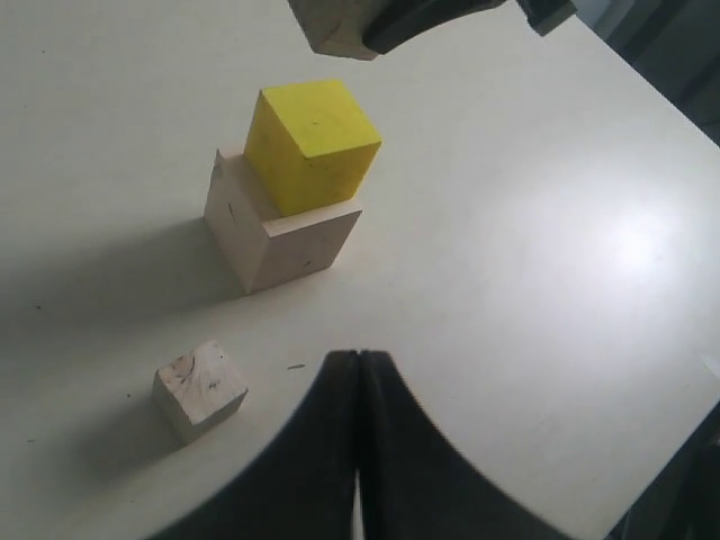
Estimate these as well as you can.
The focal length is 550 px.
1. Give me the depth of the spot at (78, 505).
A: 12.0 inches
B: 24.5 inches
A
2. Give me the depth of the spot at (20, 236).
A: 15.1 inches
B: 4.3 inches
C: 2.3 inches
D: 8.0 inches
A
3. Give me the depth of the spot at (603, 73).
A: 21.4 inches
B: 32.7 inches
B
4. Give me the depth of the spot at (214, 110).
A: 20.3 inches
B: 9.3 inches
A
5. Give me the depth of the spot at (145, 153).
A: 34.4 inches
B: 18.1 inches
B
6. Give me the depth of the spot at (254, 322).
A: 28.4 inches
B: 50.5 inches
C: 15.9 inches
C
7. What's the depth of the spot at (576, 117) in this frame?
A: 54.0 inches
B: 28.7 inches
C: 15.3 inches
B
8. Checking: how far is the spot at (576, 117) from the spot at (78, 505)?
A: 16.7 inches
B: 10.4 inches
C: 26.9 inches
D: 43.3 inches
C
